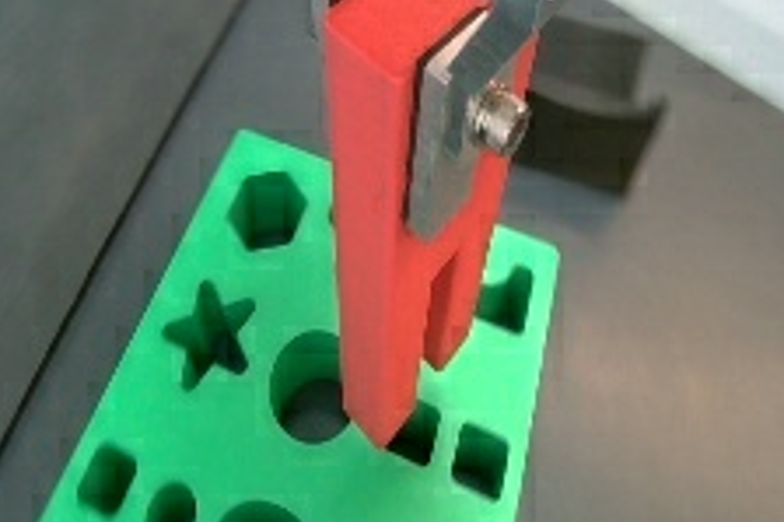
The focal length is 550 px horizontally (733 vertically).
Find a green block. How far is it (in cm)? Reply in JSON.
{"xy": [190, 464], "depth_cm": 29.4}
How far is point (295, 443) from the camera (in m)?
0.30
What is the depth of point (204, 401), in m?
0.31
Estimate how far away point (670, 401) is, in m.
0.36
